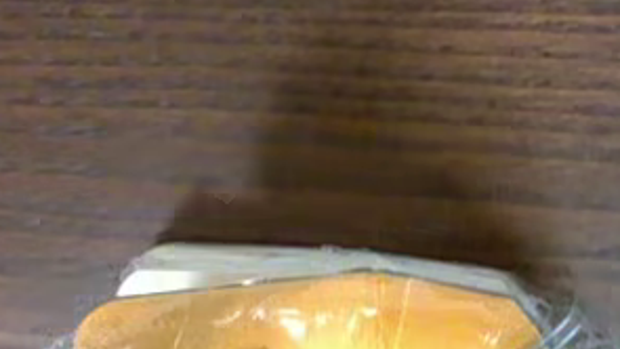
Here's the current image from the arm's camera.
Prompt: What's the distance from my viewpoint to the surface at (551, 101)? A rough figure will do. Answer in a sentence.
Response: Relative to the camera, the surface at (551, 101) sits at a depth of 95 mm.

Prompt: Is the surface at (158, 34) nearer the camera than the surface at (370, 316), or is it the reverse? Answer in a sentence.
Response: In the comparison between the surface at (158, 34) and the surface at (370, 316), the closer to the camera is the surface at (370, 316).

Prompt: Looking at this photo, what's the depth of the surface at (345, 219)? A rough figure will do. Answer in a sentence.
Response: The estimated depth of the surface at (345, 219) from the camera is 106 mm.

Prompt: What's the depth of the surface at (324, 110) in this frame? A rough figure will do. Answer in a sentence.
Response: The z-distance from the camera to the surface at (324, 110) is 102 mm.

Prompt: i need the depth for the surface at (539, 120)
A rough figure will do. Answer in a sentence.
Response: The distance from the camera to the surface at (539, 120) is 96 mm.

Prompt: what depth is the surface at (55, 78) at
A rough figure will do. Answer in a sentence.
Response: The range from the camera to the surface at (55, 78) is 110 mm.

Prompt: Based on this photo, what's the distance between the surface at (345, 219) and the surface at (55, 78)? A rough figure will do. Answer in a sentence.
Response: In the real scene, the surface at (345, 219) and the surface at (55, 78) are separated by 49 mm, point to point.

